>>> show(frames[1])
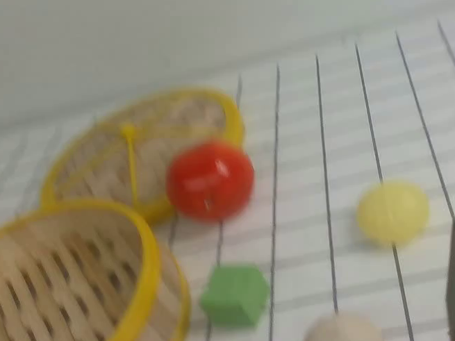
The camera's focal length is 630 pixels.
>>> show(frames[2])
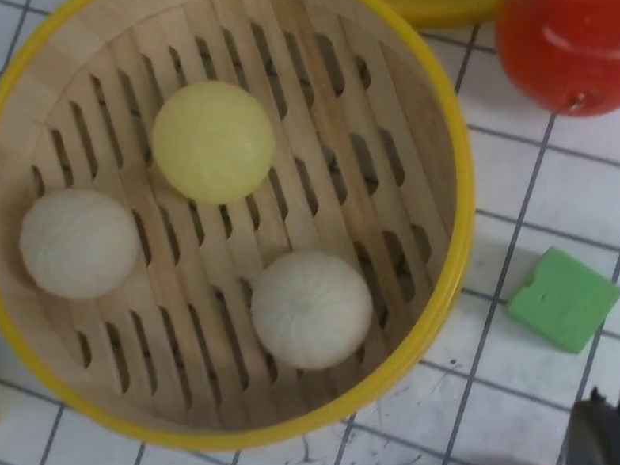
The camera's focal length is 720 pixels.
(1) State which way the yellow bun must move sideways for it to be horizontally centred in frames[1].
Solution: left
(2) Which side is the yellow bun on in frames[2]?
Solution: left
